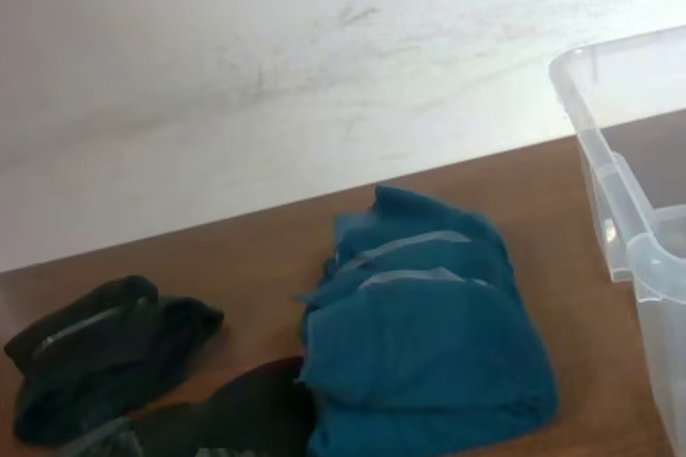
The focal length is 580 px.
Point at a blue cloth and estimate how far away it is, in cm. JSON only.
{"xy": [425, 372], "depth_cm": 27.6}
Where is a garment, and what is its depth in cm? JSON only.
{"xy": [102, 354], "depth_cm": 39.1}
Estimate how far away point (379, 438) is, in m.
0.286
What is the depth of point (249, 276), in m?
0.524
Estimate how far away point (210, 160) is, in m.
0.622
